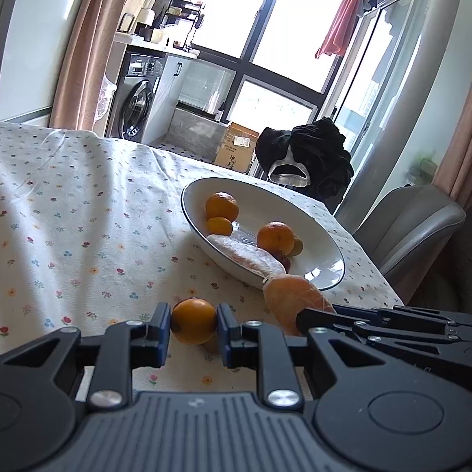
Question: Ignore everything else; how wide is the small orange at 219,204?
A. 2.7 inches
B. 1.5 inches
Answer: B

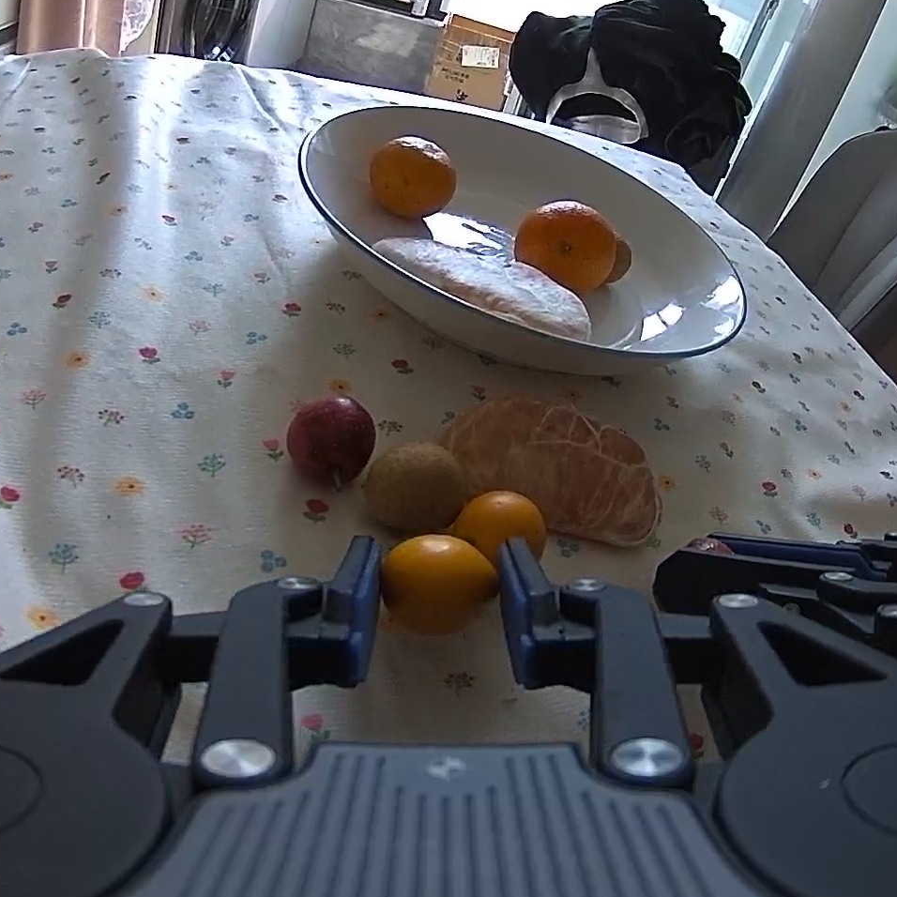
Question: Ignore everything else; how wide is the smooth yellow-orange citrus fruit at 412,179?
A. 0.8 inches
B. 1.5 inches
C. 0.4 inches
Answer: B

